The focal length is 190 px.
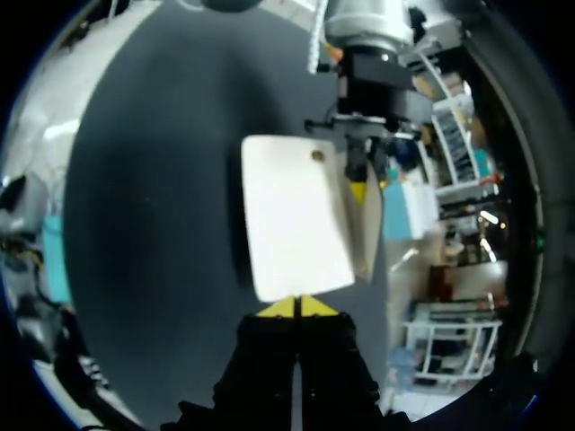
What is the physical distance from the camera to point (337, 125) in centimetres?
16.9

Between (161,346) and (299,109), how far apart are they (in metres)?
0.498

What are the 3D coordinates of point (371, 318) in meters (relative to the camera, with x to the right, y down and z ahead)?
(0.206, 0.261, 0.453)

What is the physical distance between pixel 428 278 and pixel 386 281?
4381mm

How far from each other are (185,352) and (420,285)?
4430 millimetres

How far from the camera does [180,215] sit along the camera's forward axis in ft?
0.663

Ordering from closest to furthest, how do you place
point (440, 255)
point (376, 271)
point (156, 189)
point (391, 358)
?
point (156, 189), point (376, 271), point (391, 358), point (440, 255)

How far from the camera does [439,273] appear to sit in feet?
11.207

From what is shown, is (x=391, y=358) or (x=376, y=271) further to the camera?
(x=391, y=358)

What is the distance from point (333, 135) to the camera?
0.449m

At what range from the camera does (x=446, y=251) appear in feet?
10.505

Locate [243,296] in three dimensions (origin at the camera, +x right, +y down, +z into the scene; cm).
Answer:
(-7.2, 10.0, 24.1)

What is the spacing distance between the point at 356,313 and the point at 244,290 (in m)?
0.296

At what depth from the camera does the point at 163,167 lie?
192 millimetres

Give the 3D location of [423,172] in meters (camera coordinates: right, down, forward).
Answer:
(1.910, -0.767, 2.352)

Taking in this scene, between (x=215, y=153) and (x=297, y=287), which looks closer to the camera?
(x=297, y=287)

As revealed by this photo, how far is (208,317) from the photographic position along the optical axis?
203 millimetres

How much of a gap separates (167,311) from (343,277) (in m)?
0.229

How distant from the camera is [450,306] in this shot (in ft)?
7.105

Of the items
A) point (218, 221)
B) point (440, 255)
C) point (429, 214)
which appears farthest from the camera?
point (440, 255)

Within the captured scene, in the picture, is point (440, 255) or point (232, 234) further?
point (440, 255)

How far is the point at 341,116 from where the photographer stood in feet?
0.536

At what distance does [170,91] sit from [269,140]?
0.631ft
